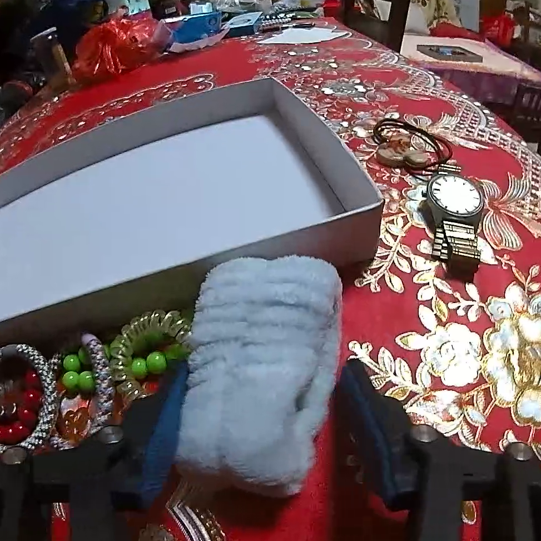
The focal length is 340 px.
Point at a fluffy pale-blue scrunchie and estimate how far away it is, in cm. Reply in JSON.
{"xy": [261, 370], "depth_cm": 9.7}
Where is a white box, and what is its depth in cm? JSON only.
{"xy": [139, 214], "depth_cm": 21.9}
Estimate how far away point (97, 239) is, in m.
0.21
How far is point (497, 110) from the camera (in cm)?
129.6
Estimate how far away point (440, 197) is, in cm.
16.8
